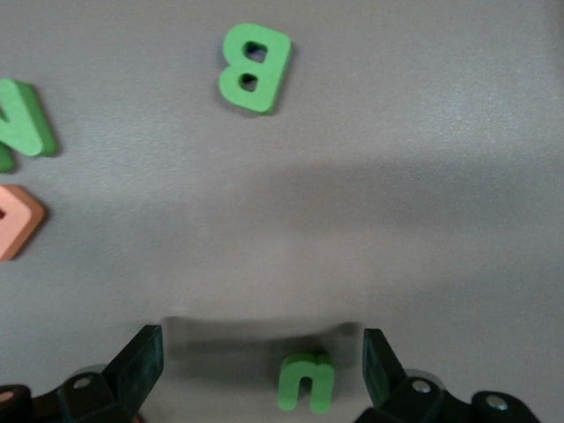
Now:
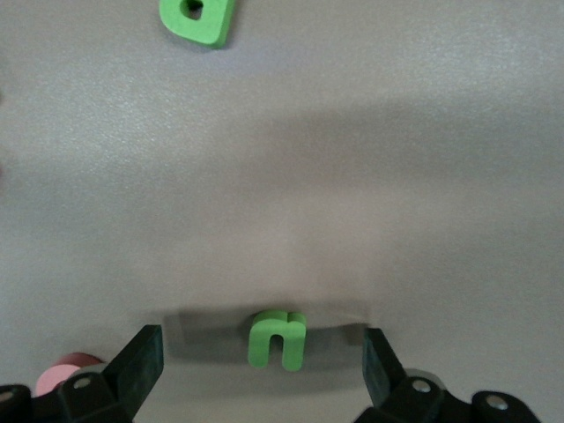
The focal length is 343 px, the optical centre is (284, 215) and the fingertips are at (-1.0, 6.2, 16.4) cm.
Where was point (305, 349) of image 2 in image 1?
[333, 392]
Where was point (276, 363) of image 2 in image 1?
[305, 406]
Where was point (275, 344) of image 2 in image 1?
[305, 388]
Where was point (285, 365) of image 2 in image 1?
[313, 407]
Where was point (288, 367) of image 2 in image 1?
[316, 410]
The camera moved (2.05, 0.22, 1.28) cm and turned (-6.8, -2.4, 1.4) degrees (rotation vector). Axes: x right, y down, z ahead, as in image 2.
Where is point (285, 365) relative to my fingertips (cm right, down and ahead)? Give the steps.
Match in image 1: (313, 407)
Lens distortion: small
Without the rotation = (313, 407) rotated by (6.8, 2.4, -1.4) degrees = (329, 356)
Shift in x = 329 - 285 = 44 px
Pixels from centre = 329 - 284 = 45 px
Depth = (focal length * move right - pixels from centre * move ahead) / shift = (343 * 2.05 - 45 * 1.28) / 44 = (703.15 - 57.6) / 44 = 645.55 / 44 = 14.7 cm
Right of the camera = (x - centre x) * depth / focal length = (285 - 284) * 14.7 / 343 = 0.0 cm
Down from the camera = (y - centre y) * depth / focal length = (365 - 215) * 14.7 / 343 = 6.4 cm
From the fingertips = (right, down, depth) - fingertips = (0.0, 6.4, 14.7) - (-1.0, 6.2, 16.4) = (1.0, 0.2, -1.7) cm
Between the fingers? yes
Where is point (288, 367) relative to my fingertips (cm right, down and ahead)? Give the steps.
Match in image 1: (316, 410)
Lens distortion: small
Without the rotation = (316, 410) rotated by (6.8, 2.4, -1.4) degrees = (332, 359)
Shift in x = 332 - 288 = 44 px
Pixels from centre = 332 - 284 = 48 px
Depth = (focal length * move right - pixels from centre * move ahead) / shift = (343 * 2.05 - 48 * 1.28) / 44 = (703.15 - 61.44) / 44 = 641.71 / 44 = 14.6 cm
Right of the camera = (x - centre x) * depth / focal length = (288 - 284) * 14.6 / 343 = 0.2 cm
Down from the camera = (y - centre y) * depth / focal length = (367 - 215) * 14.6 / 343 = 6.5 cm
From the fingertips = (right, down, depth) - fingertips = (0.2, 6.5, 14.6) - (-1.0, 6.2, 16.4) = (1.2, 0.3, -1.8) cm
Between the fingers? yes
